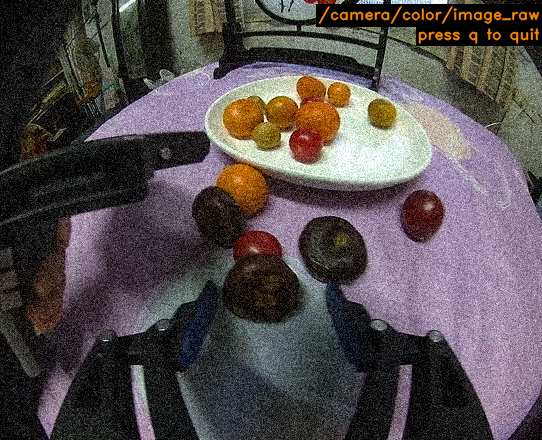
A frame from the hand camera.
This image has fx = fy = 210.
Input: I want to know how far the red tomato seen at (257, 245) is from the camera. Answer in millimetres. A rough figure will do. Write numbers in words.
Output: One hundred twenty-two millimetres.
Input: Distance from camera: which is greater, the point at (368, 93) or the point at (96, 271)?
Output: The point at (368, 93).
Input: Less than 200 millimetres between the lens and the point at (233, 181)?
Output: Yes.
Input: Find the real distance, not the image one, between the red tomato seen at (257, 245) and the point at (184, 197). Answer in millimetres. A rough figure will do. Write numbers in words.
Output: Ninety-six millimetres.
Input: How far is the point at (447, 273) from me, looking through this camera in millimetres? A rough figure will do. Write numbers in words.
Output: One hundred twenty-five millimetres.
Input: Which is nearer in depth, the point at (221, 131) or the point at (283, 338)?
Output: The point at (283, 338).
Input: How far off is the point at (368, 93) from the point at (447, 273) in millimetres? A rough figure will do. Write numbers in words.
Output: Two hundred sixty-seven millimetres.
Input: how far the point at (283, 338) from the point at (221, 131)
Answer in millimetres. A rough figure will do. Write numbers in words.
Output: One hundred ninety-eight millimetres.
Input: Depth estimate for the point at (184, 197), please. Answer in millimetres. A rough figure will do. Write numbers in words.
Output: One hundred seventy-four millimetres.
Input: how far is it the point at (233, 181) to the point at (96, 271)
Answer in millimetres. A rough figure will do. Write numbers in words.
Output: One hundred fifty-one millimetres.
